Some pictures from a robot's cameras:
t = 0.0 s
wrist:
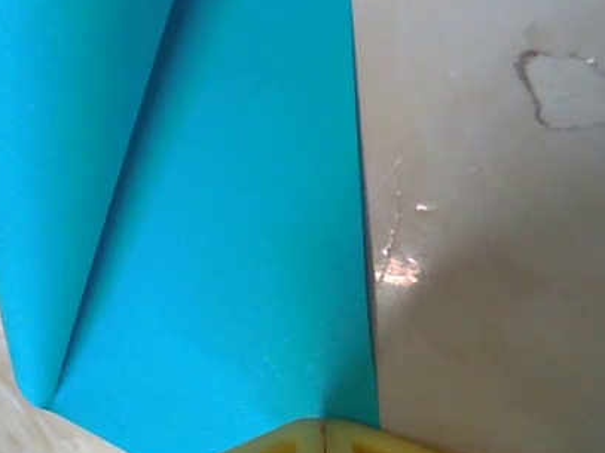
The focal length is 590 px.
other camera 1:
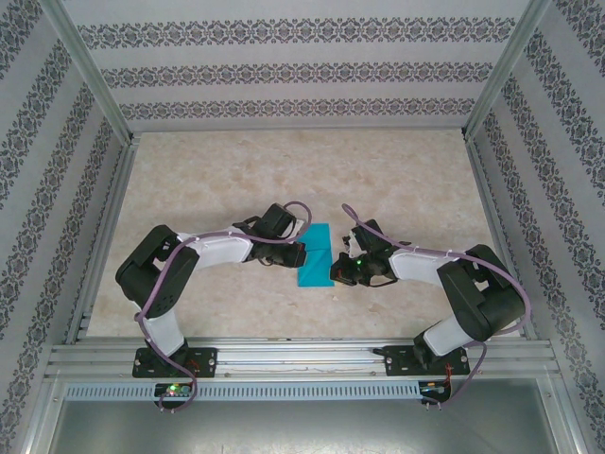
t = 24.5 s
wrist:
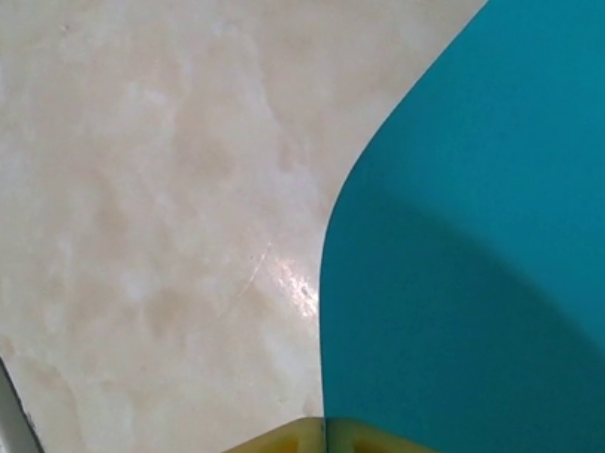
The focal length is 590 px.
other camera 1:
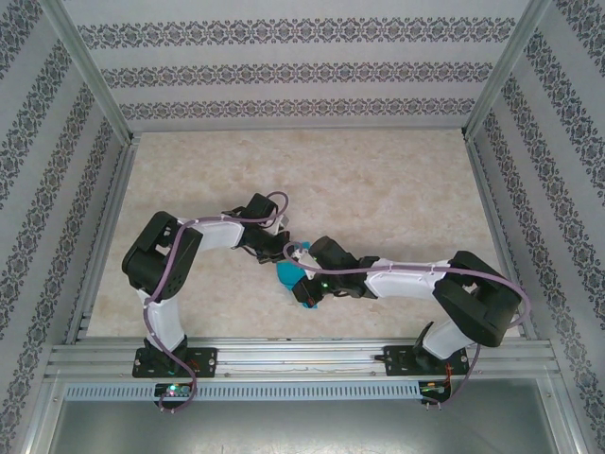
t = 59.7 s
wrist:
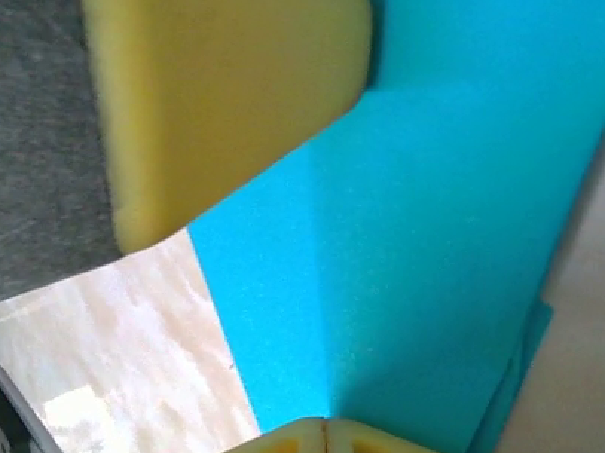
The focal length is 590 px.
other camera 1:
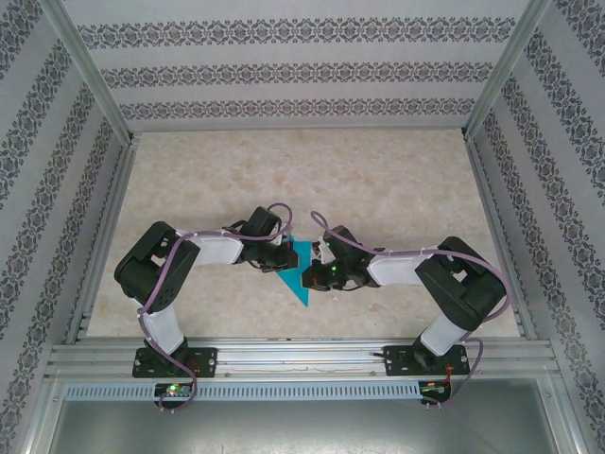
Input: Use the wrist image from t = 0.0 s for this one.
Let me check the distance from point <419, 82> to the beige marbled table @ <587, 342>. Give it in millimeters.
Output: About 33 millimeters.
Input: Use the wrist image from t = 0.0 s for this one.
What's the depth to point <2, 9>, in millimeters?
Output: About 73 millimeters.
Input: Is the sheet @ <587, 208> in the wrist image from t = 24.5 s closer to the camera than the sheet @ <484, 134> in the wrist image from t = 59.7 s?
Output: No.
